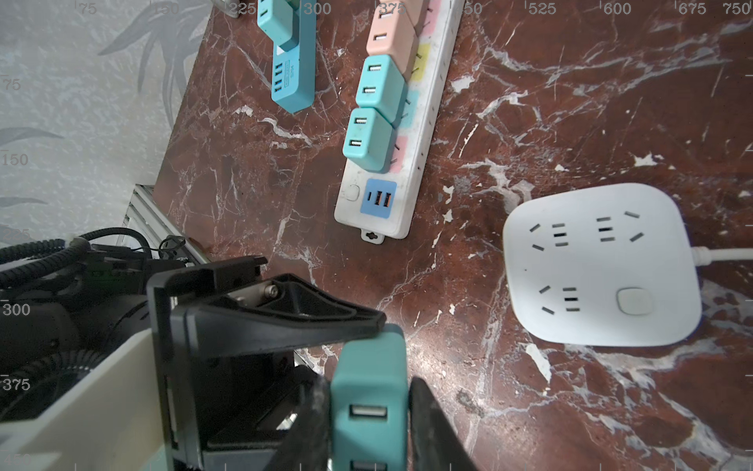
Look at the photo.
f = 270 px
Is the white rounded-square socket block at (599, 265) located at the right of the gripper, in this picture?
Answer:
Yes.
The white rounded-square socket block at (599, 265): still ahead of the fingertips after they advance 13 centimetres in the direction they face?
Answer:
No.
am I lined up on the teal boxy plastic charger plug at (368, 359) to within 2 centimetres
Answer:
Yes.
